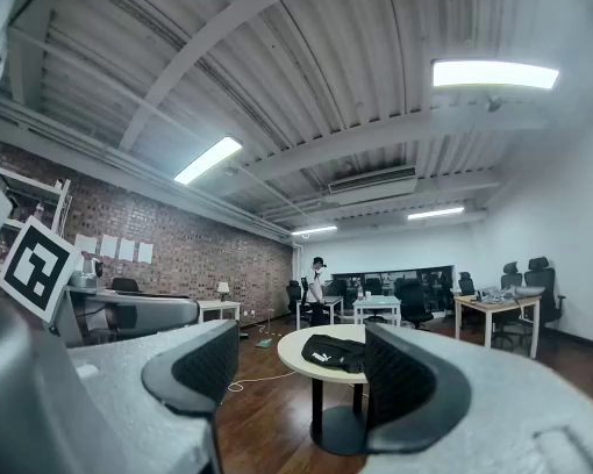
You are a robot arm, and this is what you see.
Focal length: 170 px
<question>Find the distance between the spot at pixel (x=393, y=212) and the camera. (in feet) Roughly is fine.</question>
<answer>approx. 14 feet</answer>
<question>If you measured from the camera, would the spot at pixel (x=312, y=200) or the spot at pixel (x=169, y=252) be closer?</question>
<answer>the spot at pixel (x=169, y=252)</answer>
<question>Could you estimate how far the spot at pixel (x=368, y=307) is from the camera, in feet? Roughly is fine.</question>
<answer>approx. 9 feet</answer>
<question>Please tell me whether the spot at pixel (x=331, y=108) or the spot at pixel (x=148, y=265) is farther from the camera.</question>
<answer>the spot at pixel (x=148, y=265)</answer>
